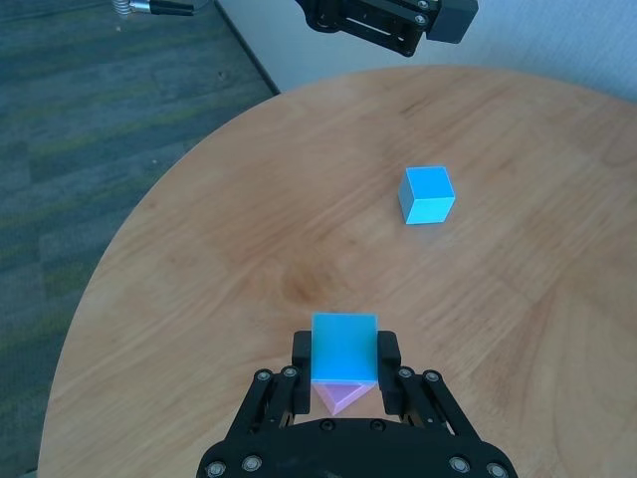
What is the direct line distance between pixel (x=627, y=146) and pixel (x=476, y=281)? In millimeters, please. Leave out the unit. 222
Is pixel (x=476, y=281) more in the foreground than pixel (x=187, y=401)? no
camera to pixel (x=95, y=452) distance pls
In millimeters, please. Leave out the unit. 211
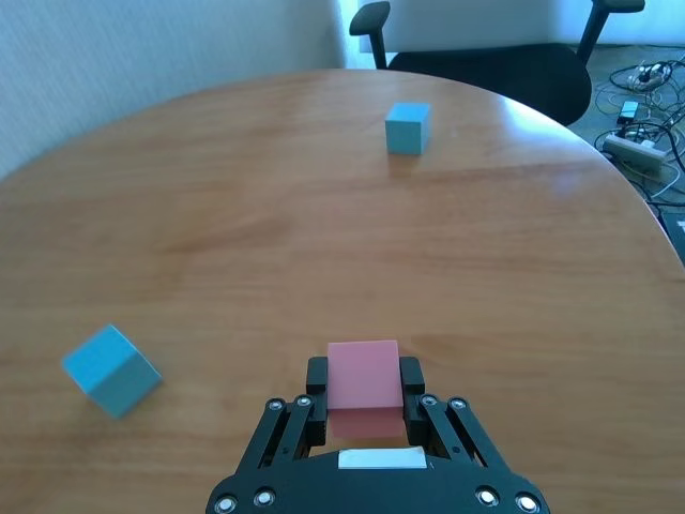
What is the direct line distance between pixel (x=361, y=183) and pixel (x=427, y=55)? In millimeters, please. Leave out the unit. 1143
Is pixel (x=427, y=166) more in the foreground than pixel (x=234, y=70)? yes
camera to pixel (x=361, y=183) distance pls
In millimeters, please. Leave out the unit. 336
